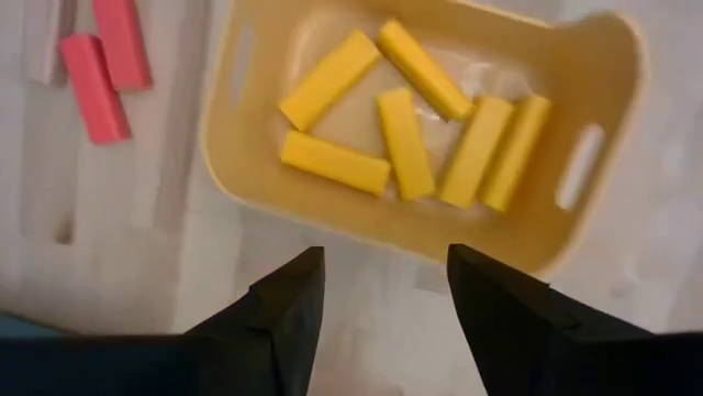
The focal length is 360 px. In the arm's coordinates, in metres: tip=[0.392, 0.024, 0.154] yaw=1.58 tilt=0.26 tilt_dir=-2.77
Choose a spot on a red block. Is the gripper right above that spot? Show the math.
Red block: pixel (96, 95)
Where the gripper would land: (387, 203)
Error right in the image ≈ -0.208 m
Error up in the image ≈ 0.075 m
Image right, in the arm's axes = (cos(yaw), sin(yaw)) = (cos(1.58), sin(1.58)) = (-0.009, 1.000)
Image up, in the arm's axes = (-sin(yaw), cos(yaw)) = (-1.000, -0.009)
Move = error right × image right + error up × image up = -0.208 × (-0.009, 1.000) + 0.075 × (-1.000, -0.009) = (-0.073, -0.209) m
Target = tip + move = (0.392, 0.024) + (-0.073, -0.209) = (0.319, -0.185) m
Length of the move = √((-0.073)² + (-0.209)²) = 0.221 m
Lined up (within 0.02 m)? 0.221 ≥ 0.02, so no
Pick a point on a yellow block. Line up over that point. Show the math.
Yellow block: pixel (349, 61)
Where the gripper would land: (387, 203)
Error right in the image ≈ -0.025 m
Error up in the image ≈ 0.093 m
Image right, in the arm's axes = (cos(yaw), sin(yaw)) = (cos(1.58), sin(1.58)) = (-0.009, 1.000)
Image up, in the arm's axes = (-sin(yaw), cos(yaw)) = (-1.000, -0.009)
Move = error right × image right + error up × image up = -0.025 × (-0.009, 1.000) + 0.093 × (-1.000, -0.009) = (-0.093, -0.026) m
Target = tip + move = (0.392, 0.024) + (-0.093, -0.026) = (0.299, -0.002) m
Length of the move = √((-0.093)² + (-0.026)²) = 0.097 m
Lined up before the move (within 0.02 m)? 0.097 ≥ 0.02, so no
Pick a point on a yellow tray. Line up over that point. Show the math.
Yellow tray: pixel (575, 62)
Where the gripper would land: (387, 203)
Error right in the image ≈ 0.102 m
Error up in the image ≈ 0.084 m
Image right, in the arm's axes = (cos(yaw), sin(yaw)) = (cos(1.58), sin(1.58)) = (-0.009, 1.000)
Image up, in the arm's axes = (-sin(yaw), cos(yaw)) = (-1.000, -0.009)
Move = error right × image right + error up × image up = 0.102 × (-0.009, 1.000) + 0.084 × (-1.000, -0.009) = (-0.085, 0.101) m
Target = tip + move = (0.392, 0.024) + (-0.085, 0.101) = (0.307, 0.125) m
Length of the move = √((-0.085)² + 0.101²) = 0.132 m
Lined up before the move (within 0.02 m)? 0.132 ≥ 0.02, so no
